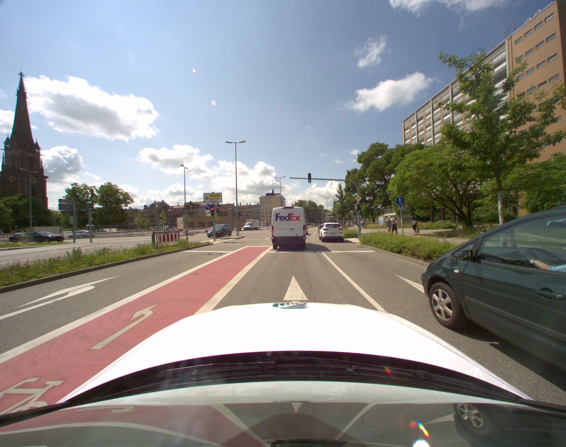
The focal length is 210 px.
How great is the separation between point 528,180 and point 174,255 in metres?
21.0

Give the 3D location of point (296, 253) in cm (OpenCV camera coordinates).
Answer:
(52, 160, 1111)

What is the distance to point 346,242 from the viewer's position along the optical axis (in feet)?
55.2

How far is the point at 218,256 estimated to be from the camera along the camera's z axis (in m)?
10.4

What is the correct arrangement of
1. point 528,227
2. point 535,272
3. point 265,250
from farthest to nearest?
1. point 265,250
2. point 528,227
3. point 535,272

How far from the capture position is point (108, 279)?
5.93 m

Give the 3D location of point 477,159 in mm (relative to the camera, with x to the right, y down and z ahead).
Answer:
(5304, -1724, 5893)

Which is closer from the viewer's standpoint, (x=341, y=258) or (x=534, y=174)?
(x=341, y=258)

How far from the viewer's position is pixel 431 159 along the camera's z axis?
699 centimetres

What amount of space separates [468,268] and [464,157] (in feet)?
17.2

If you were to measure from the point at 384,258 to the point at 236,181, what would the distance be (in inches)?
896

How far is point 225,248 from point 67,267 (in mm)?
7302

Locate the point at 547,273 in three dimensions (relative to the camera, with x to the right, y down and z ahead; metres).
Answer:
(2.24, 0.43, 1.82)

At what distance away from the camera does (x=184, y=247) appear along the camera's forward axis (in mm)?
12987

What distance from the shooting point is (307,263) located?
26.8 ft

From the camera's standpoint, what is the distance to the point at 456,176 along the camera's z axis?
6.22 metres

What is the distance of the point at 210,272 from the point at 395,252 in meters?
8.31

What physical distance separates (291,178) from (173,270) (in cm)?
1386

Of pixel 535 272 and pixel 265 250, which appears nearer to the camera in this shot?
pixel 535 272

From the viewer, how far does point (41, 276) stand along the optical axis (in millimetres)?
5822

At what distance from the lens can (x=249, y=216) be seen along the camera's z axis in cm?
7300

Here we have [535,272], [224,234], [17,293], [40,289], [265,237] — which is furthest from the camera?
[224,234]

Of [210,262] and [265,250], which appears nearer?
[210,262]
